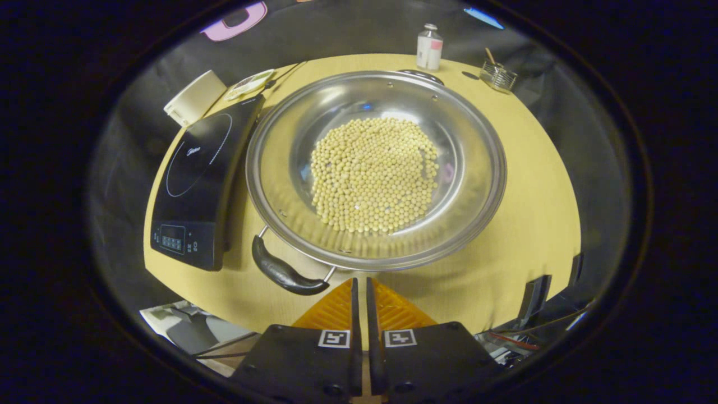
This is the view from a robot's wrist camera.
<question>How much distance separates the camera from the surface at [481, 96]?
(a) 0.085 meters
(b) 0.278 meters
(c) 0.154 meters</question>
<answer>b</answer>
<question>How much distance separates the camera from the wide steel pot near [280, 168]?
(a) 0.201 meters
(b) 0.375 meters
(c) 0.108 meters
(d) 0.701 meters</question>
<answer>a</answer>
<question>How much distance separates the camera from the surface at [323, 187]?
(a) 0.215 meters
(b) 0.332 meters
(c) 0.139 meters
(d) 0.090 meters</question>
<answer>a</answer>
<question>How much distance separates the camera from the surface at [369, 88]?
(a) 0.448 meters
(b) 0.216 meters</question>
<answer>b</answer>
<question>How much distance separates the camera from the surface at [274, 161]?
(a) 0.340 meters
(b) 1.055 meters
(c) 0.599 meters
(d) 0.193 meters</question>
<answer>d</answer>
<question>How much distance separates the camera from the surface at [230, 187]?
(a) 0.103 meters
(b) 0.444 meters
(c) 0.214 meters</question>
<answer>c</answer>
